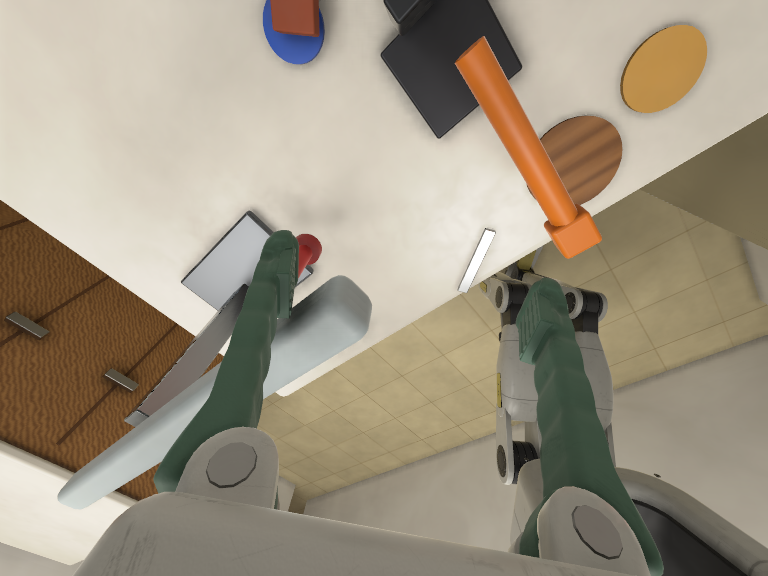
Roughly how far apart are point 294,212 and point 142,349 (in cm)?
140.7

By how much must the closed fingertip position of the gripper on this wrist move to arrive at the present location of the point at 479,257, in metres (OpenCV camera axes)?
(0.114, -0.036, 0.249)

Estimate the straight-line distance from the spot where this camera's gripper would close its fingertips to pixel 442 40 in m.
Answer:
0.262

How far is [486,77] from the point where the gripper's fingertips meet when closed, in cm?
14.4

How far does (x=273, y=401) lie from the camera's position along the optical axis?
214.5 centimetres

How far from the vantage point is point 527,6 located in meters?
0.290

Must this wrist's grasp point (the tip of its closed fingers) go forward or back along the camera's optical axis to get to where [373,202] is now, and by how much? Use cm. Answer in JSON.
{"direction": "forward", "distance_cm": 22.6}

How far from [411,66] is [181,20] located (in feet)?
0.778

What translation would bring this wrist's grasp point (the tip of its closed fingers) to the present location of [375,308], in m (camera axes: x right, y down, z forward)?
(-0.029, 0.037, 0.318)

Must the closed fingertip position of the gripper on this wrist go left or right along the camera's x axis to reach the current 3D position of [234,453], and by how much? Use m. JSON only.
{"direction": "left", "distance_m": 0.047}

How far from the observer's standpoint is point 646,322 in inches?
61.03

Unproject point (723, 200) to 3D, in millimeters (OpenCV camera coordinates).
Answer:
(699, -180, 646)

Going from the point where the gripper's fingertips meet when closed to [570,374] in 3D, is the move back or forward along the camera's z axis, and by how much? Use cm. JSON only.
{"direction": "back", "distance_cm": 6.6}

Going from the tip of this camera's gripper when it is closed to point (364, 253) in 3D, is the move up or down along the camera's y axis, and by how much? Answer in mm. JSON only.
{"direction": "up", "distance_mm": 44}

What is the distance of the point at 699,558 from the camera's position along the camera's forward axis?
21.08 inches

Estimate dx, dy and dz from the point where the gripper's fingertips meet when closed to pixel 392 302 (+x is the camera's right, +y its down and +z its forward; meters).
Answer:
(-0.002, 0.027, 0.309)

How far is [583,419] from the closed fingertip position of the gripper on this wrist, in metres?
0.104

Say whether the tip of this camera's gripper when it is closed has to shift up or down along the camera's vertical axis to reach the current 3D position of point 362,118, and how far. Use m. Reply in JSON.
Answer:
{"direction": "up", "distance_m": 0.185}

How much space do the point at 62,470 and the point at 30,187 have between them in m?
1.077

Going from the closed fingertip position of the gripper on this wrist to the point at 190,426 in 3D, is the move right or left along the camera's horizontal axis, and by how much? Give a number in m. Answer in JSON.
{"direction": "left", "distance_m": 0.060}
